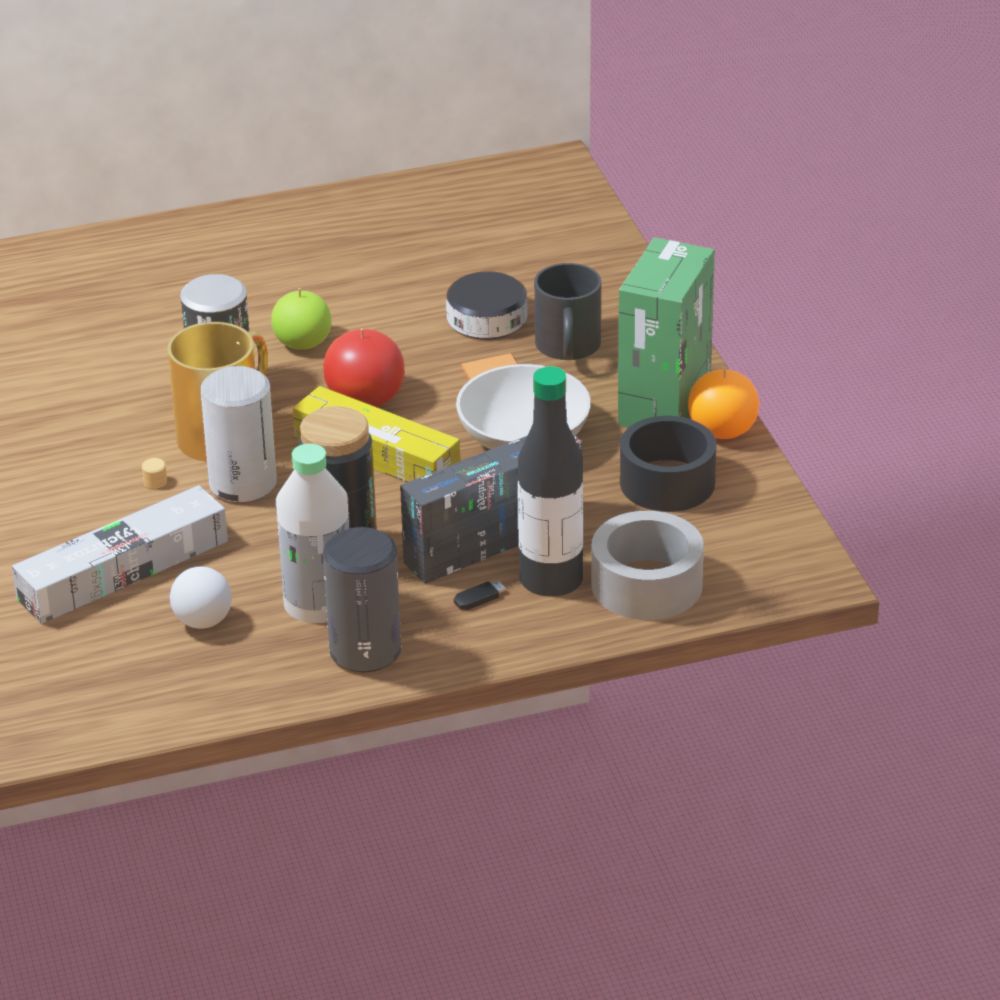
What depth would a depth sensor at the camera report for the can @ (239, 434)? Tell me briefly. The can @ (239, 434) is at a depth of 2.99 m.
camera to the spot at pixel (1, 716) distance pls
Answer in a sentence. As far as I can tell, the spot at pixel (1, 716) is 2.80 m from the camera.
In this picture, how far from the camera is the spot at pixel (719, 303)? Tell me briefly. The depth of the spot at pixel (719, 303) is 4.86 m.
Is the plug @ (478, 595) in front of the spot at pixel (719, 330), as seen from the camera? yes
